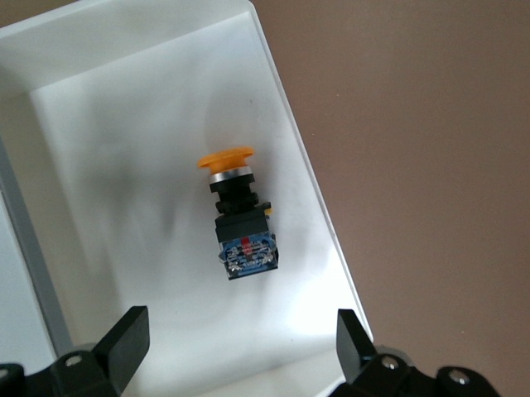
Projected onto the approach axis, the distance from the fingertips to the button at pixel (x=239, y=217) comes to 4.5 centimeters.
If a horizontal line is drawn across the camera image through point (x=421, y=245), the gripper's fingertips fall below it.
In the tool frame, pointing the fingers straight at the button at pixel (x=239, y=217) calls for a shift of 0.6 centimeters left and 4.4 centimeters up.
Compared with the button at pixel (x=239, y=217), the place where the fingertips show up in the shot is lower.
